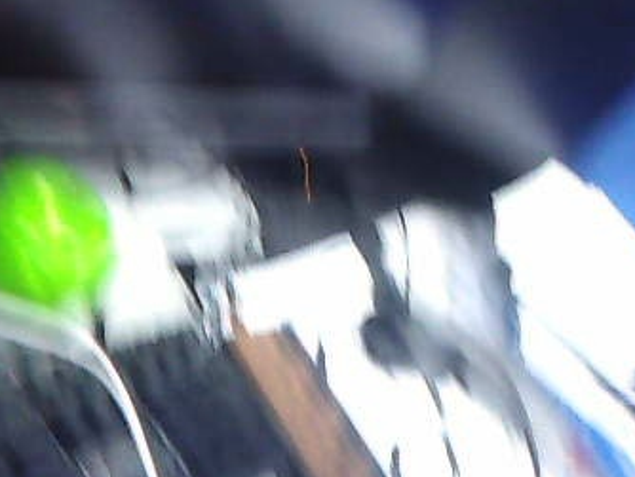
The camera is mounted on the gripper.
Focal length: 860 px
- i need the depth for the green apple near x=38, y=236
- 47.3 centimeters
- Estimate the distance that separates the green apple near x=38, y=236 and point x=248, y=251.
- 26.9 centimeters
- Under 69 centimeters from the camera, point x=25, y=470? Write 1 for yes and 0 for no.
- 1
